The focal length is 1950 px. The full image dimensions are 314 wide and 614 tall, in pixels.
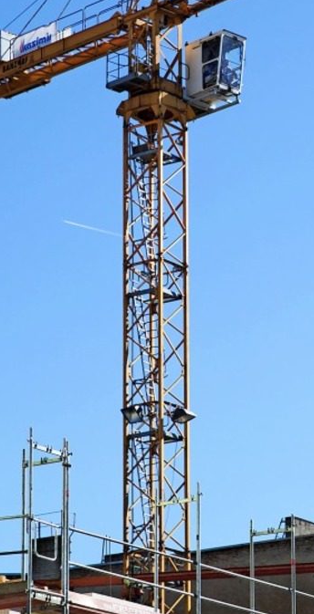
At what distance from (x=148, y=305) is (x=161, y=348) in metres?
1.63

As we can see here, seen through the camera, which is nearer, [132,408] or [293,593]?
[293,593]

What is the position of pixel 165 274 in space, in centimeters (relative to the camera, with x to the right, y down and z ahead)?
(27, -103, 6116)

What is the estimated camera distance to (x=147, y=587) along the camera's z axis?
52.0 m

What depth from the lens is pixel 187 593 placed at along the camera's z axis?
3485 cm

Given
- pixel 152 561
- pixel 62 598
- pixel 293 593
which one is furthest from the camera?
pixel 152 561

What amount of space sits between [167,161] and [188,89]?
2381 mm

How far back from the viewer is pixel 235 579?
160ft

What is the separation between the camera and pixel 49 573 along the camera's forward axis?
55.0m

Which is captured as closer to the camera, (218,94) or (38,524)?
(38,524)

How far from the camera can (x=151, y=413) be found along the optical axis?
59.3 meters

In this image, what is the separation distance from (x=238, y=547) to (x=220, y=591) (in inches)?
77.8

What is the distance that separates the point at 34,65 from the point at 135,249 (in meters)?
6.94

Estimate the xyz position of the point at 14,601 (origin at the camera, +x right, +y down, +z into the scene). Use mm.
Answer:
(-2038, 4204, 27872)

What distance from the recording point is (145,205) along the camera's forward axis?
2434 inches

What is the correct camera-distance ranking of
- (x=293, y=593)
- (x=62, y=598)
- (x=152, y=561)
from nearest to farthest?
(x=62, y=598) → (x=293, y=593) → (x=152, y=561)

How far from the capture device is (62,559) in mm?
27919

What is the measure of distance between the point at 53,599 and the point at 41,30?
37730 millimetres

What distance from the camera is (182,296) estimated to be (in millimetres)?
60895

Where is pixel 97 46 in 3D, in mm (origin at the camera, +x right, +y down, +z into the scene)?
(-1917, -8344, 62448)

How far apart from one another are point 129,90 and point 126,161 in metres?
2.23

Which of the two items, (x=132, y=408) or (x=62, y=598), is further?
(x=132, y=408)

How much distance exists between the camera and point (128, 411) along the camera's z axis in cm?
5936
